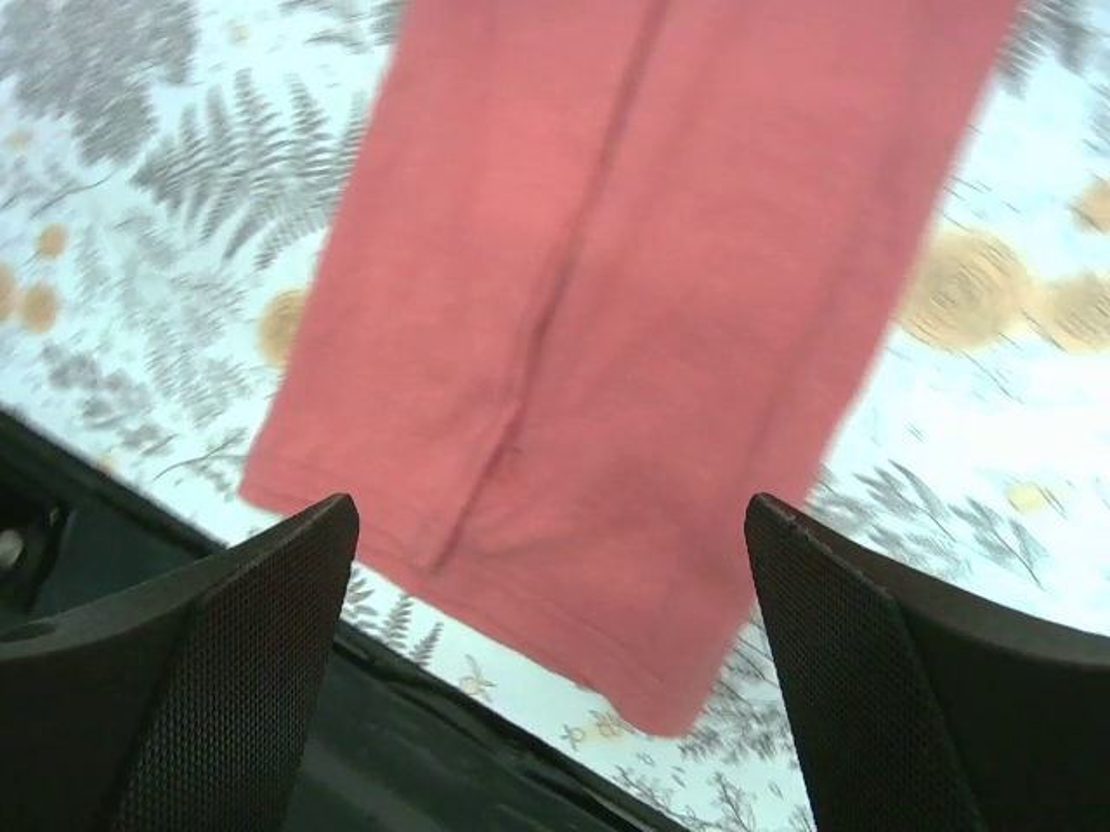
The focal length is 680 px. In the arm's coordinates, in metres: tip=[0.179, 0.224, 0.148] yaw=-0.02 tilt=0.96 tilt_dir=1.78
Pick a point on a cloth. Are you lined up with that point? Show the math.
Cloth: at (626, 234)
Going straight down, the gripper lands at: (657, 487)
Gap right in the image ≈ -0.011 m
Gap up in the image ≈ 0.105 m
Image right, in the arm's axes = (cos(yaw), sin(yaw)) = (cos(-0.02), sin(-0.02)) = (1.000, -0.020)
Image up, in the arm's axes = (-sin(yaw), cos(yaw)) = (0.020, 1.000)
Move = gap right × image right + gap up × image up = -0.011 × (1.000, -0.020) + 0.105 × (0.020, 1.000) = (-0.009, 0.105) m
Target = tip + move = (0.179, 0.224) + (-0.009, 0.105) = (0.170, 0.329) m
Distance to move = √((-0.009)² + 0.105²) = 0.105 m
Lined up (within 0.02 m)? 0.105 ≥ 0.02, so no
